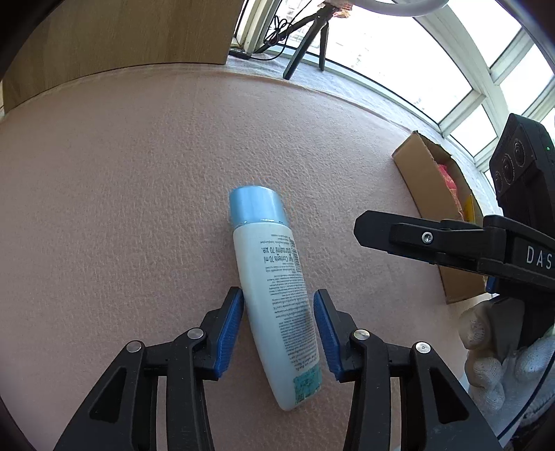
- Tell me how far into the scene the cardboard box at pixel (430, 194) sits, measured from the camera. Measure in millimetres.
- 239mm
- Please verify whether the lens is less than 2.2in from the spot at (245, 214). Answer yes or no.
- no
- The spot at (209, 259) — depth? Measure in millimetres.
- 140mm
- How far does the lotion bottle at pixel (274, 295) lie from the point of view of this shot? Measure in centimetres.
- 11.2cm
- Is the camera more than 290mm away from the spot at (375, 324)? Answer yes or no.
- no
